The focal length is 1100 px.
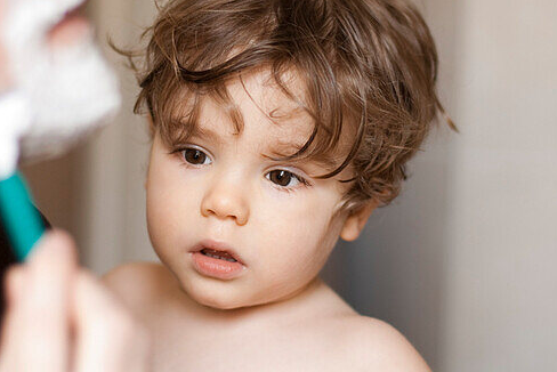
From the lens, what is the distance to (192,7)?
2.46 ft

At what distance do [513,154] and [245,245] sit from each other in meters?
0.58

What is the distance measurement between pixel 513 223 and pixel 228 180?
0.62 meters

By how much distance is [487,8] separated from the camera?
1.18 meters

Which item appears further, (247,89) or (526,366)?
(526,366)

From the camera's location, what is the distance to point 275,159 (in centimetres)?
70

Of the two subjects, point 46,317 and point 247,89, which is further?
point 247,89

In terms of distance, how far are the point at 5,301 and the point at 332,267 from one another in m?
0.55

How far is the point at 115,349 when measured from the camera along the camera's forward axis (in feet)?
1.32

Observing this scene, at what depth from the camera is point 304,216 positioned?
2.35 feet

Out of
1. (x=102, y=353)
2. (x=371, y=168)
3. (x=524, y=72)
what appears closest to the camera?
(x=102, y=353)

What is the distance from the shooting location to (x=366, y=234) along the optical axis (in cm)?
118

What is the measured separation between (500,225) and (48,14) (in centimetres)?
86

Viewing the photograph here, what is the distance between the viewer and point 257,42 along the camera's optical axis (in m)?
0.72

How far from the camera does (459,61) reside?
118 centimetres

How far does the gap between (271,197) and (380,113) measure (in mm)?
109

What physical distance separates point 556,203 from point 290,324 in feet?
1.80

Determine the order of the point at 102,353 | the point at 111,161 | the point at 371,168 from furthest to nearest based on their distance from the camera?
the point at 371,168, the point at 111,161, the point at 102,353

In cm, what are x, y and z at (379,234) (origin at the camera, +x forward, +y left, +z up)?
(118, -11, -5)

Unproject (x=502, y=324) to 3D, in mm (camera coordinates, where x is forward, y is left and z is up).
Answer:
(1234, -249, -154)

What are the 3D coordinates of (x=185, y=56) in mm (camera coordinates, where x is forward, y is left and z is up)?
(739, 63, 88)

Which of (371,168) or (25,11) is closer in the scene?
(25,11)

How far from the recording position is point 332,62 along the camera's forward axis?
0.74 m
